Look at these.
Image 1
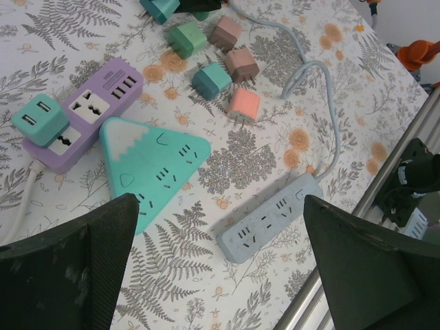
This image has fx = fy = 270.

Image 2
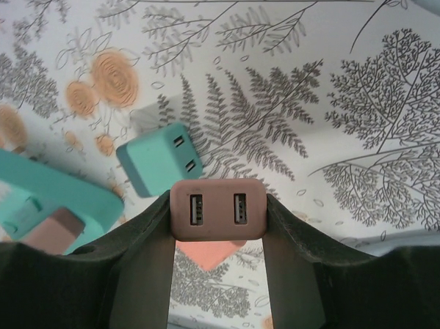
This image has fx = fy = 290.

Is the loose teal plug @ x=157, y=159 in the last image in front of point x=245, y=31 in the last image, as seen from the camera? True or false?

false

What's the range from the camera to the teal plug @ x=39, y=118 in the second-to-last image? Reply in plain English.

About 0.252 metres.

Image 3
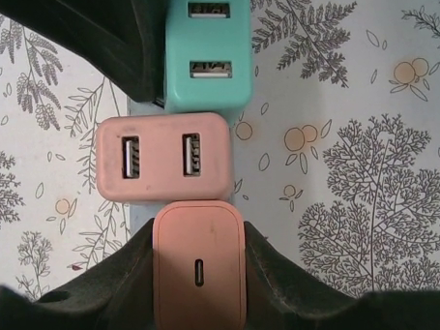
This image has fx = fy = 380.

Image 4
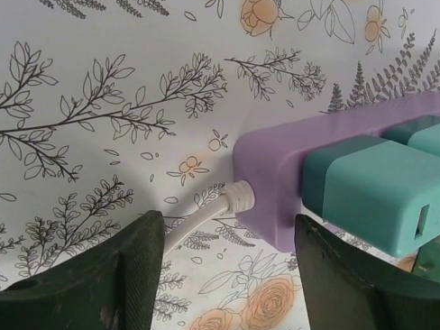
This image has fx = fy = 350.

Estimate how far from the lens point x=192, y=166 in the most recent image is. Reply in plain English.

Estimated at 0.154 metres.

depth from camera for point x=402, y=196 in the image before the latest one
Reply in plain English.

0.180 metres, roughly.

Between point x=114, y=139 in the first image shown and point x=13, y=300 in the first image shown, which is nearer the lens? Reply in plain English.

Closer: point x=13, y=300 in the first image shown

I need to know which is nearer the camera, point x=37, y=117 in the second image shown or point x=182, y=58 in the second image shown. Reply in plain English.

The closer one is point x=182, y=58 in the second image shown.

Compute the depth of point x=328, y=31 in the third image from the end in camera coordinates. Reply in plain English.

Estimated at 0.138 metres.

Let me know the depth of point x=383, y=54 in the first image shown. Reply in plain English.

The depth is 0.603 metres.

